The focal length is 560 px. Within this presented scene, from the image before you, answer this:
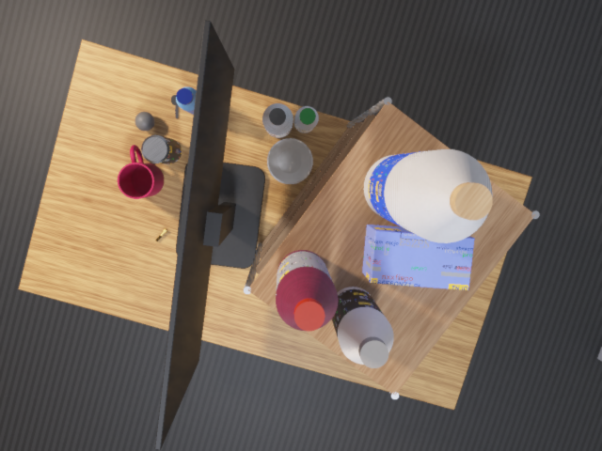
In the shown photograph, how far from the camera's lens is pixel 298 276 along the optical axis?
0.606 metres

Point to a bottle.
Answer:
(362, 328)

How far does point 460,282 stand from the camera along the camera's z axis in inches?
27.46

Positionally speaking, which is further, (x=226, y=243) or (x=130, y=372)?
(x=130, y=372)

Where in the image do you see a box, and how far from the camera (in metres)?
(416,259), 0.693 metres

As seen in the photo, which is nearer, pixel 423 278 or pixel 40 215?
pixel 423 278

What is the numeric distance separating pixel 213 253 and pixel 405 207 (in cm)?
74.1

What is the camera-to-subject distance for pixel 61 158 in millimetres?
1180

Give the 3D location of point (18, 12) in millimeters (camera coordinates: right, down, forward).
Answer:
(-863, -650, 1723)

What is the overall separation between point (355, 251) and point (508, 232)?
21.1 centimetres

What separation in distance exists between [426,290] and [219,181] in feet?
1.531

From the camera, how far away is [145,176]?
3.888 ft

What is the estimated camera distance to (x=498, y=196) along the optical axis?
764 mm

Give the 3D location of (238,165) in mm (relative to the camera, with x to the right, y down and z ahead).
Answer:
(-131, -125, 1183)

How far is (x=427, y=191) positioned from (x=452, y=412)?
1603mm

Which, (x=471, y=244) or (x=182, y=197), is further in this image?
(x=182, y=197)

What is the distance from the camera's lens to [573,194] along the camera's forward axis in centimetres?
183.4

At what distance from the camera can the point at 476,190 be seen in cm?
44.8

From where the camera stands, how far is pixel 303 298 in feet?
1.888
